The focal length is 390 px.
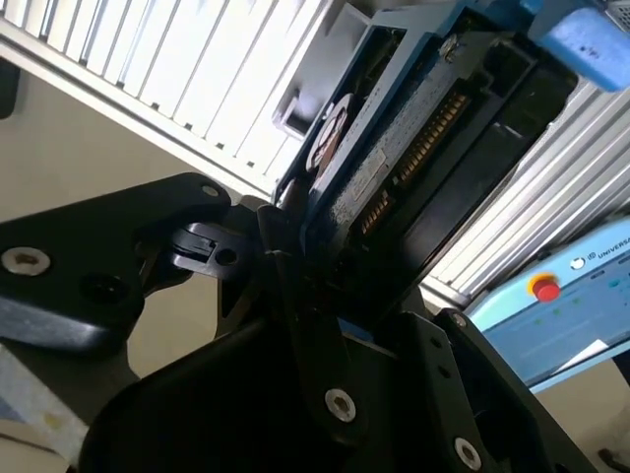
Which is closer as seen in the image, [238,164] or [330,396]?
[330,396]

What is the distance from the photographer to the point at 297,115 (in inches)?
16.63

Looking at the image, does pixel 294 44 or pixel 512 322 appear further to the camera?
pixel 512 322

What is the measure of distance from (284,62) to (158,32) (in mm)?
130

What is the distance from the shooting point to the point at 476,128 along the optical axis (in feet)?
0.28

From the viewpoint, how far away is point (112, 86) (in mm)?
416

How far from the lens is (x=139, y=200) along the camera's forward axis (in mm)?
88

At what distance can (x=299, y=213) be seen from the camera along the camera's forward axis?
13.6 cm

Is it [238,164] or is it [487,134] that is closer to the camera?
[487,134]

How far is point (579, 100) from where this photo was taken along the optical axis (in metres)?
0.42

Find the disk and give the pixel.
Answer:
(394, 163)

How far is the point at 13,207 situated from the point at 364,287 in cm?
171.1

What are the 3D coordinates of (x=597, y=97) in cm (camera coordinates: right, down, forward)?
(30.8, -15.7, 42.2)

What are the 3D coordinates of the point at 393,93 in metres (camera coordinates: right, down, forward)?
(0.022, -0.042, 0.111)

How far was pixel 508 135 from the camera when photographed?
8.2 cm

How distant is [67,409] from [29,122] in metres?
1.53

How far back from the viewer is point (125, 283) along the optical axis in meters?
0.07

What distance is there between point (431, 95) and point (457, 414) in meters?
0.07
